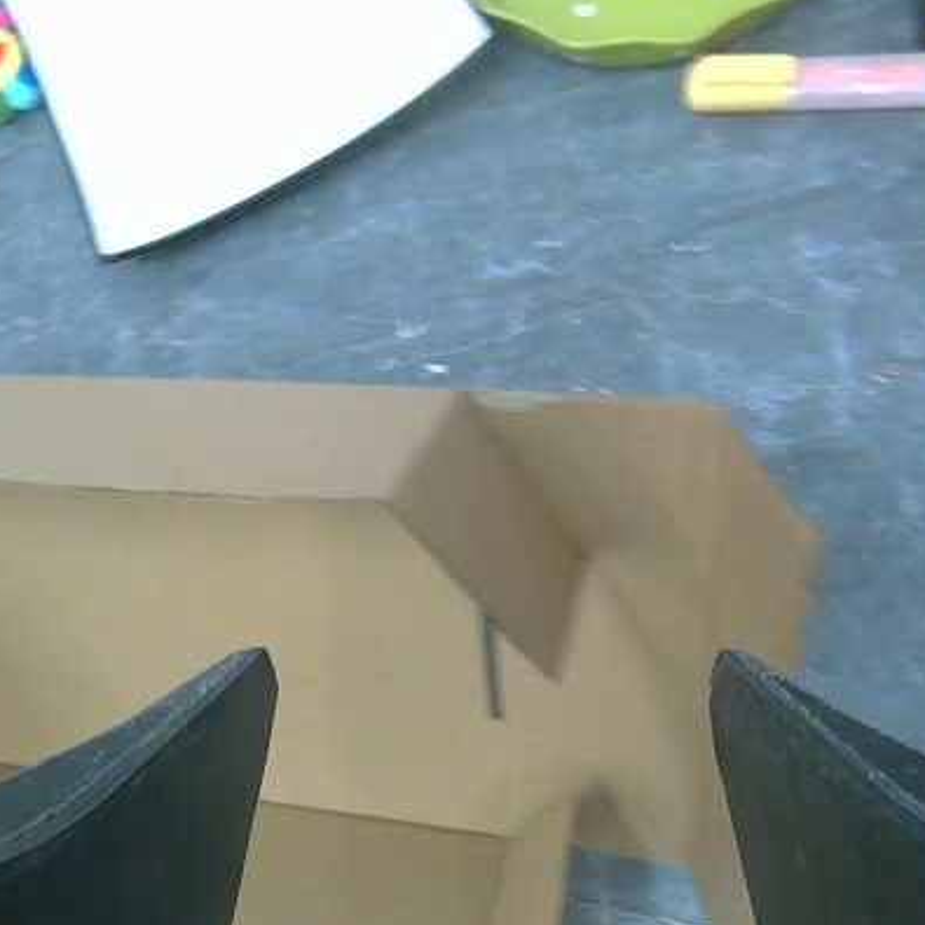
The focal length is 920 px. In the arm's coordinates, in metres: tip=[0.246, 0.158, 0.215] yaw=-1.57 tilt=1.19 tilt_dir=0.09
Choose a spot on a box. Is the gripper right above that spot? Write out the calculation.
Box: at (492, 586)
Going straight down, the gripper lands at: (604, 762)
Gap right in the picture ≈ -0.013 m
Gap up in the picture ≈ 0.031 m
Picture right, in the arm's axes = (cos(yaw), sin(yaw)) = (cos(-1.57), sin(-1.57)) = (0.001, -1.000)
Picture up, in the arm's axes = (-sin(yaw), cos(yaw)) = (1.000, 0.001)
Move = gap right × picture right + gap up × picture up = -0.013 × (0.001, -1.000) + 0.031 × (1.000, 0.001) = (0.031, 0.013) m
Goal = tip + move = (0.246, 0.158) + (0.031, 0.013) = (0.277, 0.171) m
Length of the move = √(0.031² + 0.013²) = 0.034 m
Lined up (within 0.02 m)? 0.034 ≥ 0.02, so no
